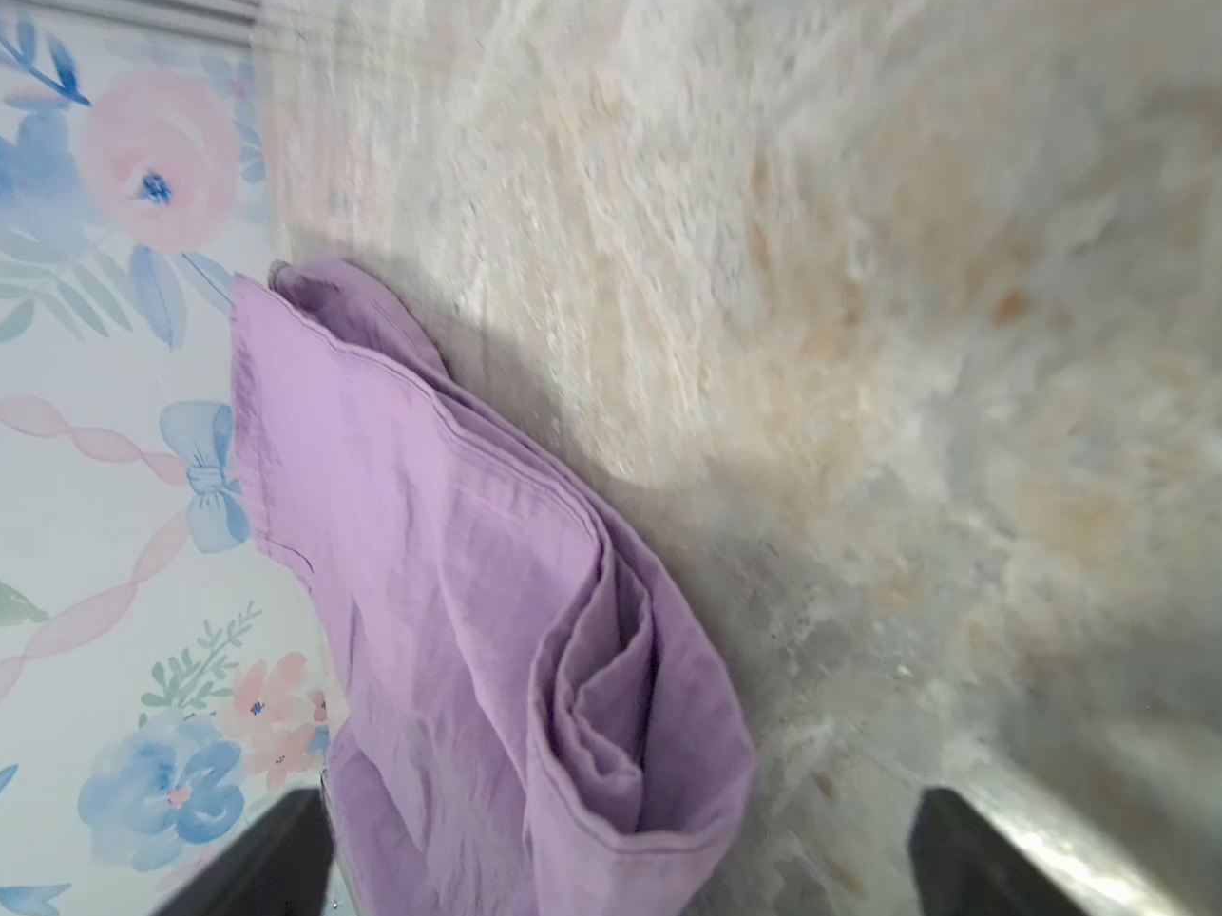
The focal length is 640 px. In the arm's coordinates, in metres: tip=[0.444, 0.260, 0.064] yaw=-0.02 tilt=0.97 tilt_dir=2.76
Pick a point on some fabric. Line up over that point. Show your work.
Fabric: at (542, 750)
Spot straight below the gripper: (846, 710)
Offset right in the picture ~ -0.040 m
Offset up in the picture ~ -0.011 m
Picture right, in the arm's axes = (cos(yaw), sin(yaw)) = (cos(-0.02), sin(-0.02)) = (1.000, -0.020)
Picture up, in the arm's axes = (-sin(yaw), cos(yaw)) = (0.020, 1.000)
Move = offset right * picture right + offset up * picture up = -0.040 * (1.000, -0.020) + (-0.011) * (0.020, 1.000) = (-0.040, -0.010) m
New position = tip + move = (0.444, 0.260) + (-0.040, -0.010) = (0.404, 0.250) m
Distance to move = sqrt((-0.040)**2 + (-0.010)**2) = 0.041 m
Lined up already (within 0.02 m)? 0.041 >= 0.02, so no
